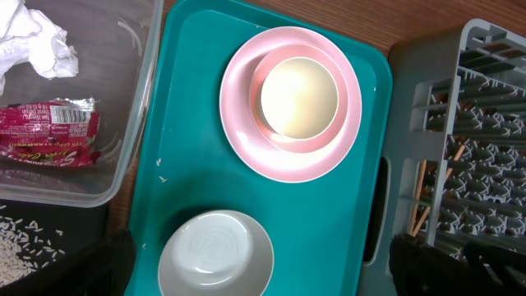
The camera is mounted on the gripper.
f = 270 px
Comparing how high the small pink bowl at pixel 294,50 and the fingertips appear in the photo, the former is higher.
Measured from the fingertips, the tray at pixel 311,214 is 27.6 centimetres away.
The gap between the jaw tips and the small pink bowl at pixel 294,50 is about 23.9 centimetres.
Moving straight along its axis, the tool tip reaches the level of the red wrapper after 16.2 centimetres.
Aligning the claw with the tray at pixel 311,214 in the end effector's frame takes 6.3 centimetres to the right and 16.4 centimetres down.
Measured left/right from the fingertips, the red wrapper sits 20.5 centimetres to the left.
